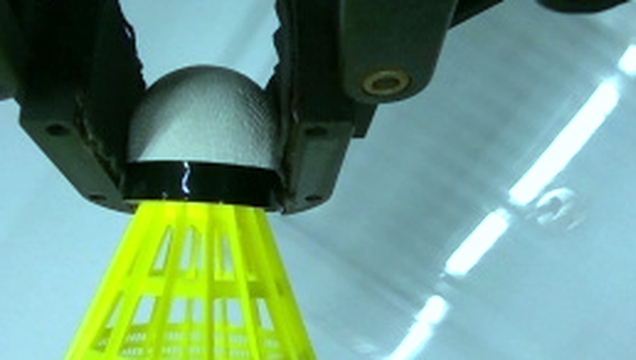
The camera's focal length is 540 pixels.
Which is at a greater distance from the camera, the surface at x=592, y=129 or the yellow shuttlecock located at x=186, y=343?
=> the surface at x=592, y=129
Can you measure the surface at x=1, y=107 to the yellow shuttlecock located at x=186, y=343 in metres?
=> 0.226 metres
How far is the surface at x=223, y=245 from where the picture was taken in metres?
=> 0.087 metres
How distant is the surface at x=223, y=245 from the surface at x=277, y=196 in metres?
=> 0.014 metres
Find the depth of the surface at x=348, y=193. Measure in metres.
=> 0.248 metres
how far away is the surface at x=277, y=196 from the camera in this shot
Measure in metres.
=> 0.095 metres
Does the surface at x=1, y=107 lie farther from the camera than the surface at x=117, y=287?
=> yes
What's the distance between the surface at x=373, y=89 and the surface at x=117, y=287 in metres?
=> 0.050 metres
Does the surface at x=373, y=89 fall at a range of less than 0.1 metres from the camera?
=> yes
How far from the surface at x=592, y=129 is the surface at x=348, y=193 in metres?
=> 0.109 metres
